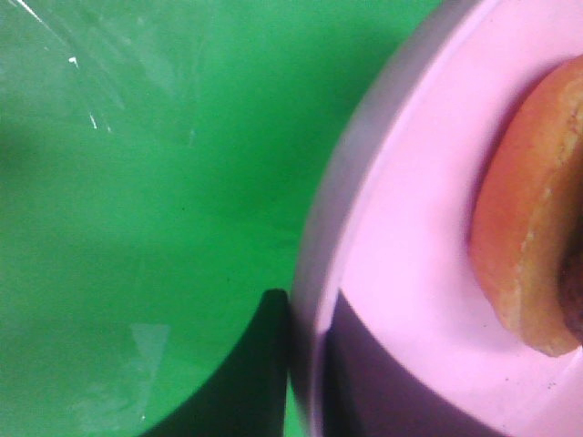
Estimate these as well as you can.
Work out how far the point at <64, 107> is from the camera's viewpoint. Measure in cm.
16.6 cm
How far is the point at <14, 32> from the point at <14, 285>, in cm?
9.0 cm
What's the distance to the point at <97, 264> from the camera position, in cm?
18.7 cm
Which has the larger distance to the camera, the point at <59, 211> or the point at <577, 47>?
the point at <59, 211>
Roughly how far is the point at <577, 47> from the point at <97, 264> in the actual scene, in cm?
18.5 cm
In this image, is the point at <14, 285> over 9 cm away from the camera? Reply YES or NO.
YES
